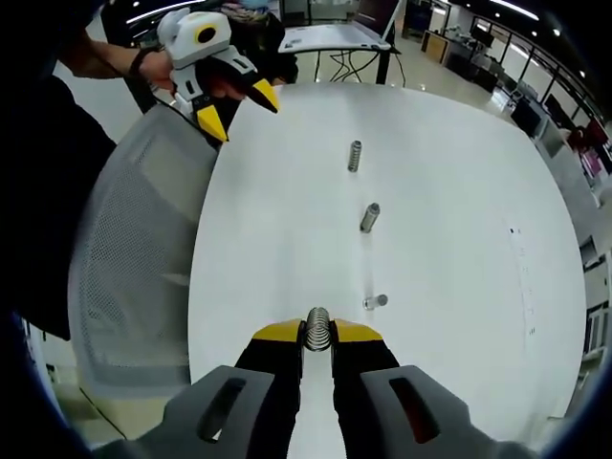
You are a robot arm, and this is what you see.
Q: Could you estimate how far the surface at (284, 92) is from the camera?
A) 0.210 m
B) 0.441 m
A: B
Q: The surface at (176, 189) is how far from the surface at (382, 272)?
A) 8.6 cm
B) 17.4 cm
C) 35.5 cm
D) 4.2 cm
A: C
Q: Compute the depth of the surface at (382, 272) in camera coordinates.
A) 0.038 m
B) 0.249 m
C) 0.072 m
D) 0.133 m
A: B
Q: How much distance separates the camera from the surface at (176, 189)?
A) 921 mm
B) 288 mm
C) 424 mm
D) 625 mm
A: B
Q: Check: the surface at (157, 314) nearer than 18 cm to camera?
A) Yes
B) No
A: B
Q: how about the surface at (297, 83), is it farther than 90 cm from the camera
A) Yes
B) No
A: B
